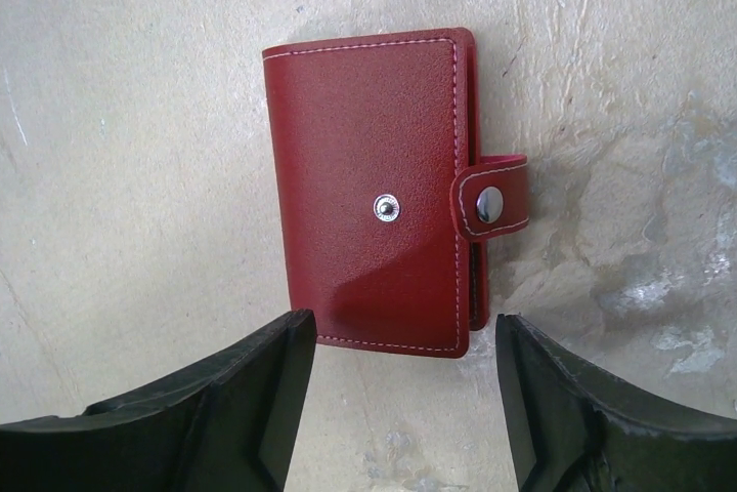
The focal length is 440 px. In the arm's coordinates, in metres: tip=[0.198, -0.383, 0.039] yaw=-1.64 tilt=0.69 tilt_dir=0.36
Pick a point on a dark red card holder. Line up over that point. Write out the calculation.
Dark red card holder: at (397, 200)
Spot straight below the gripper: (407, 317)
Offset right in the picture ≈ -0.002 m
Offset up in the picture ≈ 0.040 m
Picture right, in the arm's axes = (cos(yaw), sin(yaw)) = (cos(-1.64), sin(-1.64)) = (-0.069, -0.998)
Picture up, in the arm's axes = (-sin(yaw), cos(yaw)) = (0.998, -0.069)
Move = offset right · picture right + offset up · picture up = -0.002 · (-0.069, -0.998) + 0.040 · (0.998, -0.069) = (0.040, -0.001) m
Goal = tip + move = (0.198, -0.383) + (0.040, -0.001) = (0.238, -0.384) m
Distance to move = √(0.040² + (-0.001)²) = 0.040 m
Lined up to begin with (within 0.02 m)? 0.040 ≥ 0.02, so no
